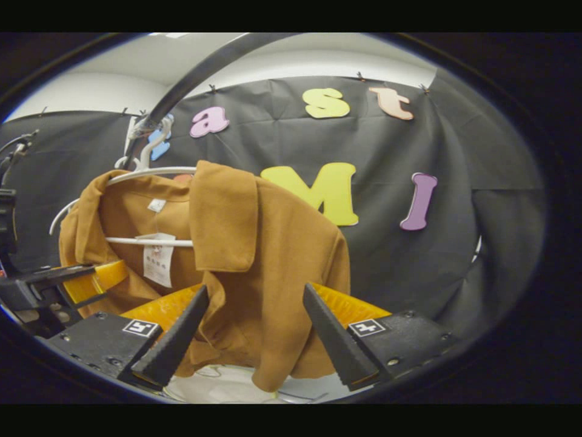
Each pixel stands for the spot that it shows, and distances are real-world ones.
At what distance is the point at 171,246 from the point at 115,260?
0.273 feet

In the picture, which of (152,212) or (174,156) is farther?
(174,156)

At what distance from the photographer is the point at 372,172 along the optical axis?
0.569 m

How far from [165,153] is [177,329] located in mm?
923

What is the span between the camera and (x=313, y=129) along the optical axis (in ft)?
1.889

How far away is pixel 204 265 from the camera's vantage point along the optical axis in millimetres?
140

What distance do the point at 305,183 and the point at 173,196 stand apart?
50.8 cm

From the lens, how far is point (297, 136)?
1.943ft

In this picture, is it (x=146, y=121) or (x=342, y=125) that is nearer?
(x=146, y=121)

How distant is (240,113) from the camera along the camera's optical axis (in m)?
0.606

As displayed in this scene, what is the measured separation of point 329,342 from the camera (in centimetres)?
7.8

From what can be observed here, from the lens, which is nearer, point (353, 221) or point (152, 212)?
point (152, 212)

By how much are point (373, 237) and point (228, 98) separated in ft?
2.885

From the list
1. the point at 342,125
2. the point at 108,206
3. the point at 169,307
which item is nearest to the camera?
the point at 169,307

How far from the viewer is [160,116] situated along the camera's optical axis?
0.103 meters

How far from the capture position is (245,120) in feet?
2.000

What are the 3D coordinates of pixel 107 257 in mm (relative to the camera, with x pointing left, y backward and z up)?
(198, -117, -45)

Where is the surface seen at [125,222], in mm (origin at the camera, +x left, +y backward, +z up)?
(179, -139, 0)

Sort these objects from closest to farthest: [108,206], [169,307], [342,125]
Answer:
[169,307] → [108,206] → [342,125]

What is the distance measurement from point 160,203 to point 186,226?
0.046m

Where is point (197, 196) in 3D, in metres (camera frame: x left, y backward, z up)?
(0.079, -0.143, 0.023)

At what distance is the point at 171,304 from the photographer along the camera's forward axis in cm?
8.8

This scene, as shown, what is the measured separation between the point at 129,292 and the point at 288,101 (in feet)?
2.564
